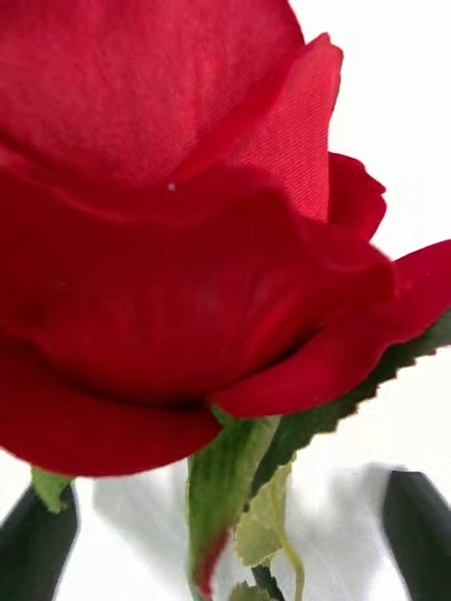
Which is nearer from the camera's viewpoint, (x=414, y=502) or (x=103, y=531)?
(x=414, y=502)

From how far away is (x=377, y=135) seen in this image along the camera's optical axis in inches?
3.71

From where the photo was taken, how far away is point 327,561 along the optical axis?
103mm

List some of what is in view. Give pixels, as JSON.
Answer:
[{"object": "red rose", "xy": [179, 236]}]

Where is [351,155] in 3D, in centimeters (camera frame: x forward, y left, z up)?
(9.5, -3.4, 3.8)

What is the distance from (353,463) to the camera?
0.099 metres

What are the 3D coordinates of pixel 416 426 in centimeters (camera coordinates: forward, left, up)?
(9.8, -5.2, -3.3)

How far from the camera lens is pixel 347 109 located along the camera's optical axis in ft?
0.311

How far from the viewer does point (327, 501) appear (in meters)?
0.101

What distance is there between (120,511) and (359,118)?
13.0 centimetres

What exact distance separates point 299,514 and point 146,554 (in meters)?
0.048

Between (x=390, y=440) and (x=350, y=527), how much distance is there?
0.087 feet

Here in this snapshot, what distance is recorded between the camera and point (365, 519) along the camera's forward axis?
10.0 cm

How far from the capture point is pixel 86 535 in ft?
0.370

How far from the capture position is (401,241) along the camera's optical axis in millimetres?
95

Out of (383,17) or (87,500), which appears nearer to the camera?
(383,17)

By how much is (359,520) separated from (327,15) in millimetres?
134
